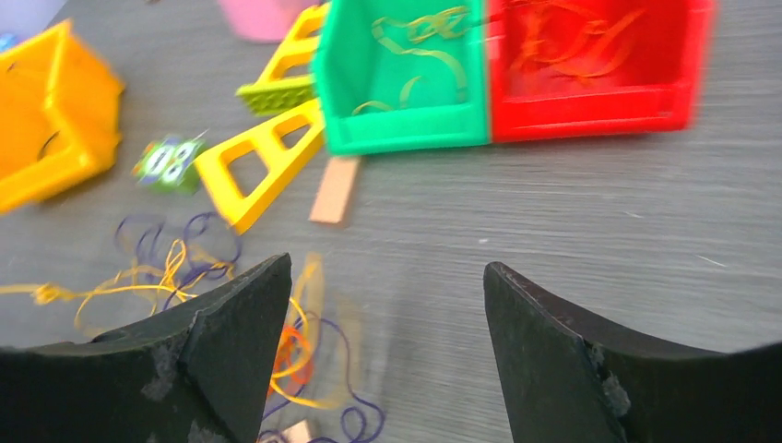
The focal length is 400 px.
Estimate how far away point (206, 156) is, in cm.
36.3
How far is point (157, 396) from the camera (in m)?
0.066
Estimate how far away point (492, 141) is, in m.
0.274
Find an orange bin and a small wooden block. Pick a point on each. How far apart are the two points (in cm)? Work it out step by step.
Orange bin: at (61, 87), depth ≈ 37.8 cm
Small wooden block: at (337, 184), depth ≈ 31.2 cm
Difference across the image ≈ 29.3 cm
Depth difference = 37.8 - 31.2 = 6.6 cm
Straight-line distance = √(difference across the image² + depth difference²) = √(29.3² + 6.6²) = 30.0 cm
